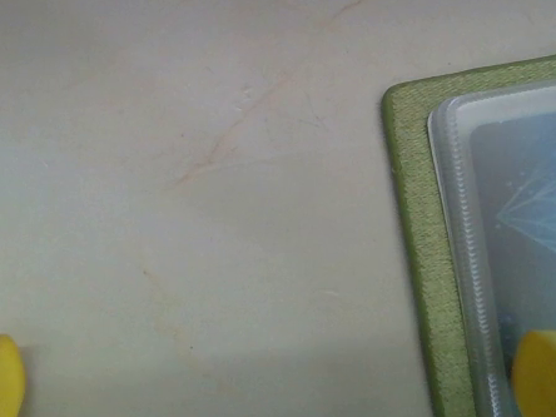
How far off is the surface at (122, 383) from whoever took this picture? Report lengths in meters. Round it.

About 0.10 meters.

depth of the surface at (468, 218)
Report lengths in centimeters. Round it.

The surface at (468, 218) sits about 10 centimeters away.

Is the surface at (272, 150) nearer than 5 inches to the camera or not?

Yep

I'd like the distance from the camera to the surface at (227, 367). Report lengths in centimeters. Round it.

It's roughly 10 centimeters from the lens.

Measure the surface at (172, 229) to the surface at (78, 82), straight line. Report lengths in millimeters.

Just about 35 millimeters.

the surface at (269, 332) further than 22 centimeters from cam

Nope

